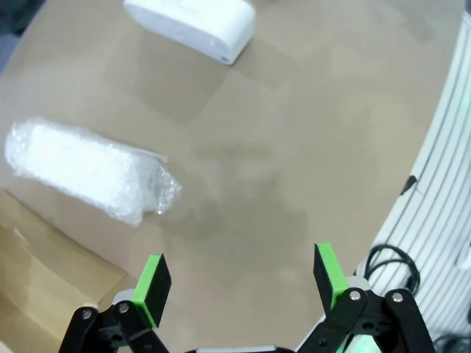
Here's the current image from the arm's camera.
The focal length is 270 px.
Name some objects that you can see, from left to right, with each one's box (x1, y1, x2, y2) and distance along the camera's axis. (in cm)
1. open cardboard box: [0, 190, 127, 353], 29.2 cm
2. bubble wrapped package: [5, 118, 182, 227], 21.1 cm
3. white plastic box: [124, 0, 255, 65], 21.4 cm

